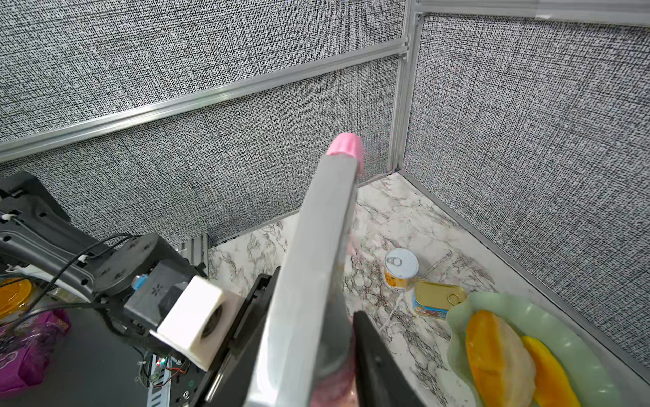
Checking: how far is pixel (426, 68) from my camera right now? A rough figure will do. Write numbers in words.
Six hundred forty-four millimetres.
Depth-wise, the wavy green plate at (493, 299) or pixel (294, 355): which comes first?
Pixel (294, 355).
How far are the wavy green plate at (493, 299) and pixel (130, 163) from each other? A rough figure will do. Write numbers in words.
Eight hundred fifty-nine millimetres.
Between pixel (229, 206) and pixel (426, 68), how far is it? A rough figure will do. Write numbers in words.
Seven hundred three millimetres.
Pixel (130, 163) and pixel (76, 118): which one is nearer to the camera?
Pixel (76, 118).
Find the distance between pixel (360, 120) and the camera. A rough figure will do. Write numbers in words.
Seven hundred forty-seven millimetres.
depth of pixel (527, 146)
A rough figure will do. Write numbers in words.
Four hundred seventy-seven millimetres.
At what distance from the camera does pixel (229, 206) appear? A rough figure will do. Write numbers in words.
Seven hundred thirty-four millimetres.
